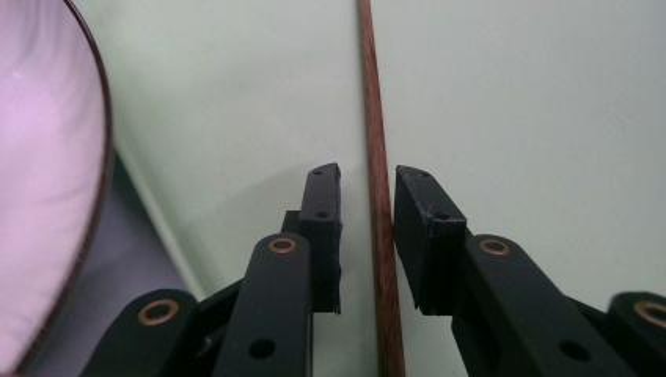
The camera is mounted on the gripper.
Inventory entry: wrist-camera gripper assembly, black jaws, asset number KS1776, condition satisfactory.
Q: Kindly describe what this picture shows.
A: The picture shows the two black jaws of a gripper on either side of a thin brown stick above a pale green surface, with part of a rounded, pinkish-white object with a dark rim at the left.
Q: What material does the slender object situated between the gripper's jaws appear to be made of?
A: It appears to be made of wood.
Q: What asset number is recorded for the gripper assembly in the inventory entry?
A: The recorded asset number is KS1776.
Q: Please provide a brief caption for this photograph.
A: Gripper jaws around a thin brown stick
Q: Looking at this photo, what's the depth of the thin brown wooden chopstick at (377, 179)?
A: 11.6 cm
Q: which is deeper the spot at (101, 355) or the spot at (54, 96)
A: The spot at (54, 96)
